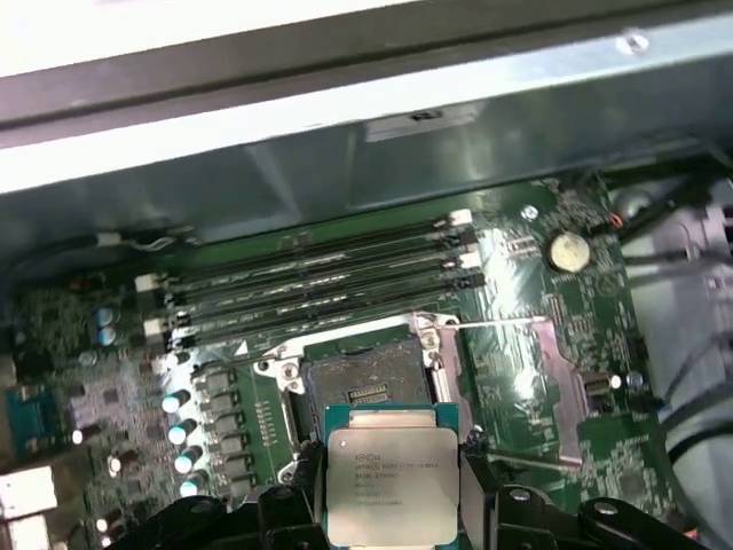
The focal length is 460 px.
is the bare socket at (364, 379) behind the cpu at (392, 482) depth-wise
Yes.

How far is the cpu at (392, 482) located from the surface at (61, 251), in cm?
14.6 cm.

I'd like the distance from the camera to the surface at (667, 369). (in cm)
24.7 cm.

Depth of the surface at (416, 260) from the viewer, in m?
0.227 m.

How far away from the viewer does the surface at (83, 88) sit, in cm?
7.3 cm.

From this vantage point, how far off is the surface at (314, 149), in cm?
11.9 cm.

